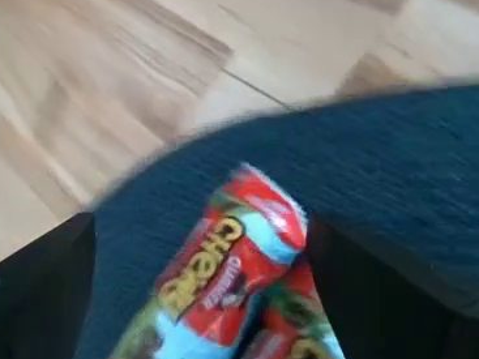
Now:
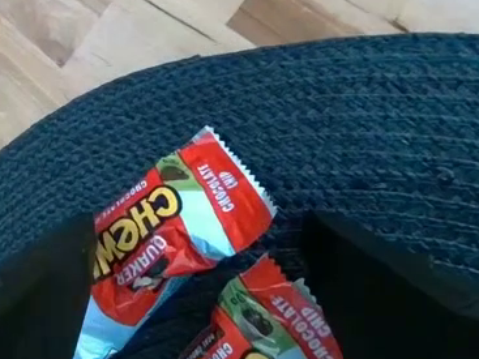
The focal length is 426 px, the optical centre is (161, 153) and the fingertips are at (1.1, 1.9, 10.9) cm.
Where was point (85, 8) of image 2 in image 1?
[188, 91]
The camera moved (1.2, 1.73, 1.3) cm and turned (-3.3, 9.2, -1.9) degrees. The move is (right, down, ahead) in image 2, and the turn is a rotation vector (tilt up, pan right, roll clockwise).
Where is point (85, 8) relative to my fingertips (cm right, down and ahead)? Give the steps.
Match in image 1: (188, 91)
Lens distortion: small
Without the rotation = (188, 91) rotated by (3.3, -9.2, 1.9) degrees = (122, 65)
Disparity in y = 65 - 8 = 57 px
Pixels from centre = 65 - 153 = -88 px
Depth = (focal length × move down - pixels from centre × move ahead) / disparity = (426 × 1.73 - (-88) × 1.3) / 57 = (736.98 - (-114.4)) / 57 = 851.38 / 57 = 14.9 cm
Right of the camera = (x - centre x) × depth / focal length = (85 - 161) × 14.9 / 426 = -2.7 cm
Down from the camera = (y - centre y) × depth / focal length = (8 - 153) × 14.9 / 426 = -5.1 cm
From the fingertips = (right, down, depth) - fingertips = (-2.7, -5.1, 14.9) - (1.1, 1.9, 10.9) = (-3.8, -7.0, 4.0) cm
If I closed now, would that point be between the fingertips? no
